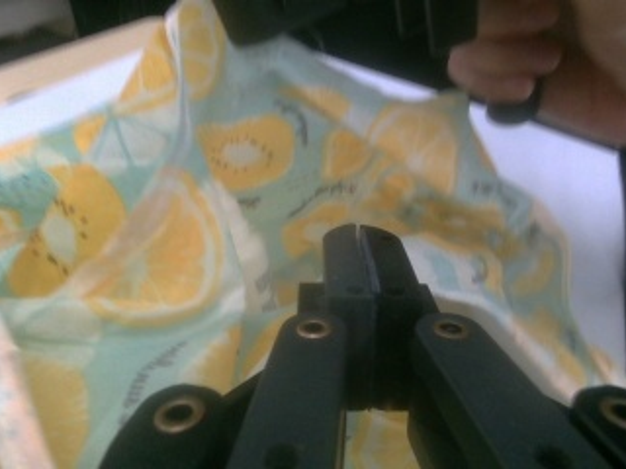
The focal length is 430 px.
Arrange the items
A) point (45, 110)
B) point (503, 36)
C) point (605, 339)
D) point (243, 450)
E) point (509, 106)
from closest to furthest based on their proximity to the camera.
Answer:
point (243, 450), point (503, 36), point (509, 106), point (605, 339), point (45, 110)

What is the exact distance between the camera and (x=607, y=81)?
0.558 ft

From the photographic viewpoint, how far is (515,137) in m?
0.395

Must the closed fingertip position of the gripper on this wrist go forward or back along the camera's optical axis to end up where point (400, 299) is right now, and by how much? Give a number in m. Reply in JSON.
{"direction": "back", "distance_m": 0.036}

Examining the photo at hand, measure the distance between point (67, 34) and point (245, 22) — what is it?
67.29 inches

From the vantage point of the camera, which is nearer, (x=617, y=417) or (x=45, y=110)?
(x=617, y=417)

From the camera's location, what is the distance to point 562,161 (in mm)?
375

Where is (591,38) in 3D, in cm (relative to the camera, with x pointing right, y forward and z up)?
(9.8, 14.7, 6.9)

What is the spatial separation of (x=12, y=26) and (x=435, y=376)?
67.80 inches

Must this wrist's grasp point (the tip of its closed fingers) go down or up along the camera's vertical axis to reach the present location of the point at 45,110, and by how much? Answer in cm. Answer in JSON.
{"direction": "up", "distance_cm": 10.5}

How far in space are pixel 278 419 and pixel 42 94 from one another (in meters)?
0.393

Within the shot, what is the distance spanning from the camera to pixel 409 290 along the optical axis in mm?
80

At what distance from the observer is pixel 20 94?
1.363 feet

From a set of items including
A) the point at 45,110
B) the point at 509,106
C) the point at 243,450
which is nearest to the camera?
the point at 243,450

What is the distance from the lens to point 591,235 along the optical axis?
31.4cm

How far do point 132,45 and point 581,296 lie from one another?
536mm

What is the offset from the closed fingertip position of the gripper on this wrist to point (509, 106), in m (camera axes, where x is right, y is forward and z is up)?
(0.078, 0.076, 0.065)

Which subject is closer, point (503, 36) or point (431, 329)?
point (431, 329)

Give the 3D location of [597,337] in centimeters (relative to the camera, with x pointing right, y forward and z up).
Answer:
(17.2, 25.2, -6.2)

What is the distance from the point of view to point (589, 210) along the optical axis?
1.093 feet

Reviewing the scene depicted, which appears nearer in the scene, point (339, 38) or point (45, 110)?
point (45, 110)

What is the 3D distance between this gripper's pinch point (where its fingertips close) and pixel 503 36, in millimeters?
118

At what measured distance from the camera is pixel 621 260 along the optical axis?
299 mm

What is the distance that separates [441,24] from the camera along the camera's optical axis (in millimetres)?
150

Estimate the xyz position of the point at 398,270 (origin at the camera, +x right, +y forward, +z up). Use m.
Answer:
(0.017, 0.087, -0.007)

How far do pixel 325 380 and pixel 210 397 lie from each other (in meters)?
0.017

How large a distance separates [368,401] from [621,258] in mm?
307
